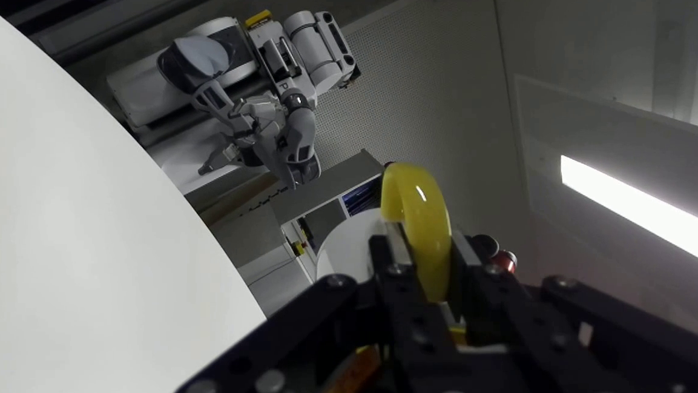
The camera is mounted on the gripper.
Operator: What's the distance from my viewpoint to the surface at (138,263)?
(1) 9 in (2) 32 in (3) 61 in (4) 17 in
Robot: 4
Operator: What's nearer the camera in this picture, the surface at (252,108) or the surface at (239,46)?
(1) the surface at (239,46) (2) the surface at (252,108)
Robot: 2
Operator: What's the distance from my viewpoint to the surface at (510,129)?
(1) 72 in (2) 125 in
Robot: 2
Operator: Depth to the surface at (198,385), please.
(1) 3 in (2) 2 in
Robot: 1
